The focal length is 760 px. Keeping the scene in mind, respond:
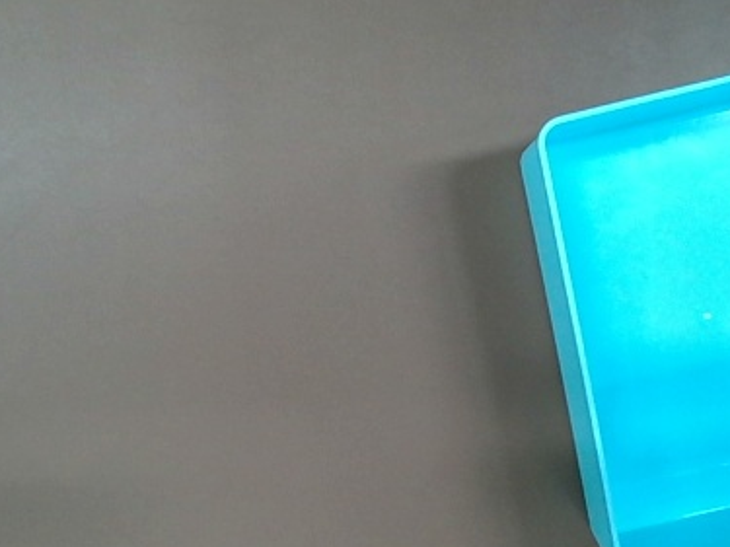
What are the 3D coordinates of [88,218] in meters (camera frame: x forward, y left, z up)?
(0.542, 0.198, 0.039)

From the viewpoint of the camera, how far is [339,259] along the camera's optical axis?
1.790 feet

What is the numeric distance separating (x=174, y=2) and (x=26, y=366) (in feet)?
0.924

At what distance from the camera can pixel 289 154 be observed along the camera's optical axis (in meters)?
0.540

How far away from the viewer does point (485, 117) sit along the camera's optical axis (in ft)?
1.771

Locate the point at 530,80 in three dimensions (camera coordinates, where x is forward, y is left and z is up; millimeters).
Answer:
(539, -115, 133)

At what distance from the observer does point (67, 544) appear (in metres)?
0.559

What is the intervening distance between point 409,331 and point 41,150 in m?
0.292

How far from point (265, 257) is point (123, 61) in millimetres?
167

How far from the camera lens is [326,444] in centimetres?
55.5

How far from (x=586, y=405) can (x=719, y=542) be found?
0.165 meters

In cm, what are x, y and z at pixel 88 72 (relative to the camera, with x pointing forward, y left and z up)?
(53.5, 19.3, 13.9)

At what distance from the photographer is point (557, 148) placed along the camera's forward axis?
539mm

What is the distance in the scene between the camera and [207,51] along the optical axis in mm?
535

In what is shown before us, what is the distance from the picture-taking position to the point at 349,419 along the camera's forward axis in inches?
21.82

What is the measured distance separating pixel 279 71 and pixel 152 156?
0.107 m

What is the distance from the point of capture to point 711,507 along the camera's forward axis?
56.0 cm

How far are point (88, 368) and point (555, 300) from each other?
0.339 meters
